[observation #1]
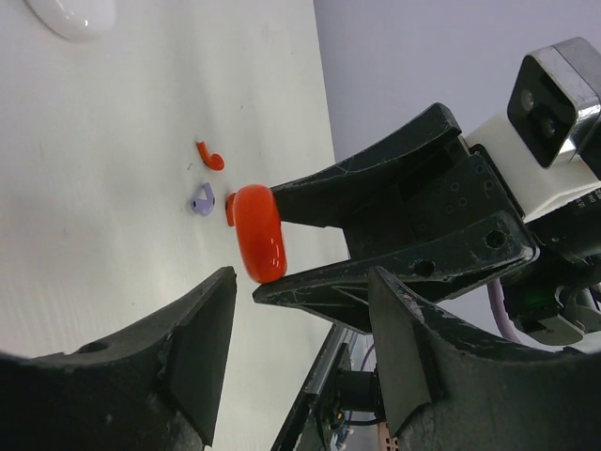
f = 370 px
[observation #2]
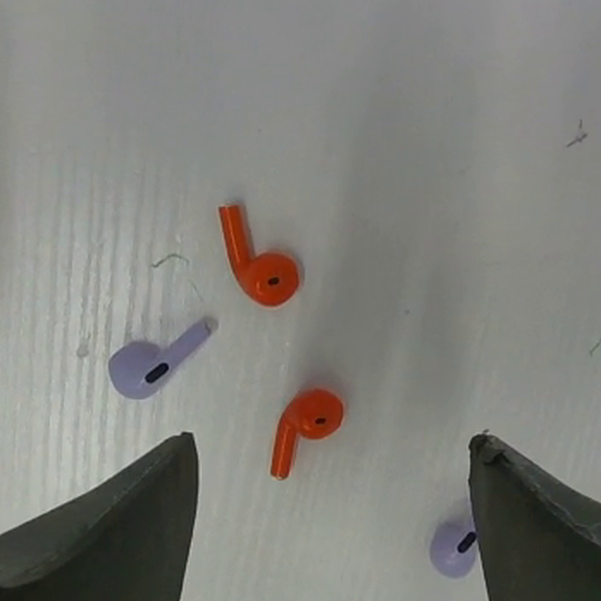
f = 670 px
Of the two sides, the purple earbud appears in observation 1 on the left.
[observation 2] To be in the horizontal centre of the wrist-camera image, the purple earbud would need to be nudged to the left.
